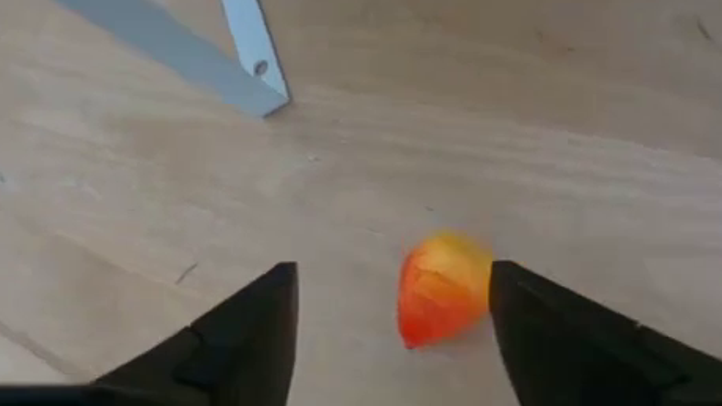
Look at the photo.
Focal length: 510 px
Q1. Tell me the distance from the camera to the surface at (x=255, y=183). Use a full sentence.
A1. In this image, the depth of the surface at (x=255, y=183) is roughly 19.8 cm.

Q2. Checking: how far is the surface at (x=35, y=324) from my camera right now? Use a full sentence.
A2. The depth of the surface at (x=35, y=324) is 23.0 cm.

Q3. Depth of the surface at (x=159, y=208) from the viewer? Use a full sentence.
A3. As far as I can tell, the surface at (x=159, y=208) is 21.4 cm from the camera.

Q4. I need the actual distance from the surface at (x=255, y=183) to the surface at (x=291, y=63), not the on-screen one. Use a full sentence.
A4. Measured in 3D, the distance from the surface at (x=255, y=183) to the surface at (x=291, y=63) is 5.0 cm.

